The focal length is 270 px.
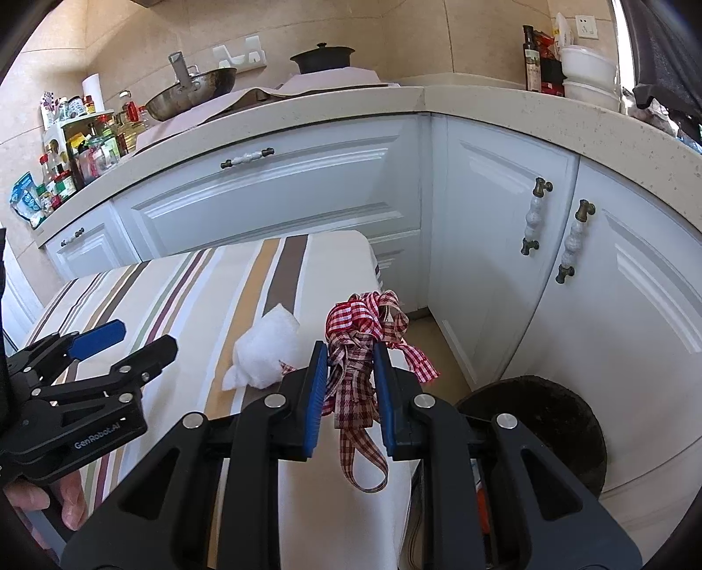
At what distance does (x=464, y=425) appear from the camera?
65 mm

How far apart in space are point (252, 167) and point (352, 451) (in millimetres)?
581

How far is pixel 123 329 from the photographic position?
17.0 cm

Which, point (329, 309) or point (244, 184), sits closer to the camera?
point (329, 309)

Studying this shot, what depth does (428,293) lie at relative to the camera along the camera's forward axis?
889 mm

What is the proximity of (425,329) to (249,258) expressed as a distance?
2.454ft

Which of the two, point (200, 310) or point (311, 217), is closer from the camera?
point (200, 310)

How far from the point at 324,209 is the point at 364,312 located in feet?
1.783

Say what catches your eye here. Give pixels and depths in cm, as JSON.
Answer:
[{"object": "striped tablecloth", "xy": [197, 281], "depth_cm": 29.8}, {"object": "crumpled white tissue", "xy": [264, 350], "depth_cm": 16.0}, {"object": "black trash bin", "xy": [548, 421], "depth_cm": 30.1}]

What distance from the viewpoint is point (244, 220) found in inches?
23.58

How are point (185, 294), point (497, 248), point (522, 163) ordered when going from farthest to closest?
point (497, 248) > point (522, 163) > point (185, 294)

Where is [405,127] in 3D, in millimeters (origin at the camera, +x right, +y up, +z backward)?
(124, 355, -537)

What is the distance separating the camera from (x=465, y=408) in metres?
0.319

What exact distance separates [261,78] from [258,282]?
0.984 meters

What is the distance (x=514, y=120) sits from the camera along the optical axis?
0.274 meters

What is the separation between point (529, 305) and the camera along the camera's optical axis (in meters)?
0.385

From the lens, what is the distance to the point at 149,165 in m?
0.438

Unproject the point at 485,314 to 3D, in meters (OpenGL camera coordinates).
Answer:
(0.294, -0.068, -0.544)
